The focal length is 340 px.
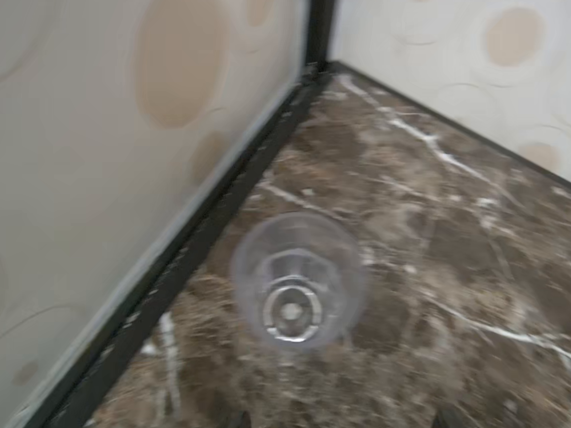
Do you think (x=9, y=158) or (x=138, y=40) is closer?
(x=9, y=158)

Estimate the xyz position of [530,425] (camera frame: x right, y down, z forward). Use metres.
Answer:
(0.207, 0.168, 0.245)

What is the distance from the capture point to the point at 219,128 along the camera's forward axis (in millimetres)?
370

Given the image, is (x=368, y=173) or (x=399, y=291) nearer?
(x=399, y=291)

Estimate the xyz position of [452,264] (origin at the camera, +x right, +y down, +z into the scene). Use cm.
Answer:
(16.9, 4.7, 31.5)

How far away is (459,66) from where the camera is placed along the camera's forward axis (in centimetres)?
39.3

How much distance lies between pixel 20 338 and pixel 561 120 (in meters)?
0.556

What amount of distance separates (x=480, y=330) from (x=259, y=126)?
33.3cm

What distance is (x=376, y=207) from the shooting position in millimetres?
342

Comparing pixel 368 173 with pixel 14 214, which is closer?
pixel 14 214

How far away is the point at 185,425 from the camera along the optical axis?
9.67 inches

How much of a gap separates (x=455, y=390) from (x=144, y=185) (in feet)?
1.007

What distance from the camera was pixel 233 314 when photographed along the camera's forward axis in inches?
11.19

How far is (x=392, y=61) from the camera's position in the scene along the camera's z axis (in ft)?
1.433

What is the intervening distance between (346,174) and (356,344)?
0.166 m

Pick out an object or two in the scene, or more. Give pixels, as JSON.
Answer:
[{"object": "clear glass", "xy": [299, 281]}]

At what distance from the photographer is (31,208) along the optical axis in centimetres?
22.3

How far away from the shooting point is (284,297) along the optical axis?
293mm
